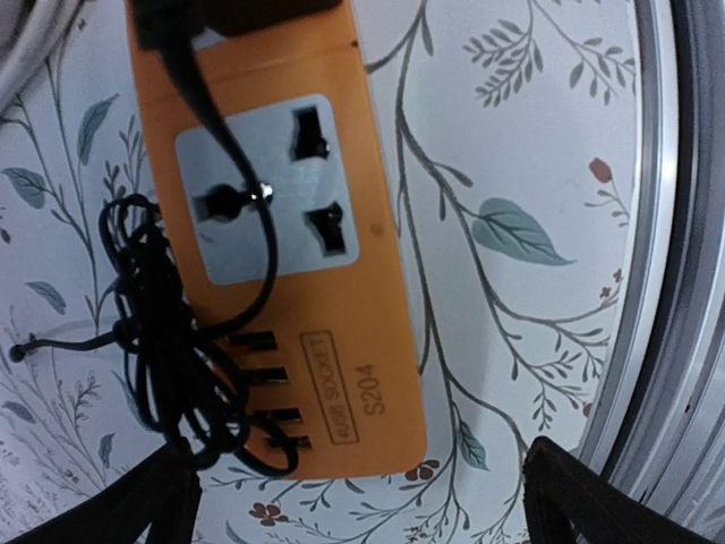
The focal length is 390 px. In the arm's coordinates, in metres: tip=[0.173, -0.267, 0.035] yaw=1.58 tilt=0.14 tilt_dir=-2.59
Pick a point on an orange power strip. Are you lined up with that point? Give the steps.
Orange power strip: at (331, 351)
Going straight down, the gripper lands at: (360, 463)
Gap right in the image ≈ -0.007 m
Gap up in the image ≈ 0.036 m
Image right, in the arm's axes = (cos(yaw), sin(yaw)) = (cos(1.58), sin(1.58)) = (-0.009, 1.000)
Image up, in the arm's axes = (-sin(yaw), cos(yaw)) = (-1.000, -0.009)
Move = gap right · image right + gap up · image up = -0.007 · (-0.009, 1.000) + 0.036 · (-1.000, -0.009) = (-0.036, -0.007) m
Target = tip + move = (0.173, -0.267) + (-0.036, -0.007) = (0.137, -0.274) m
Distance to move = √((-0.036)² + (-0.007)²) = 0.037 m
Lined up (within 0.02 m)? 0.037 ≥ 0.02, so no
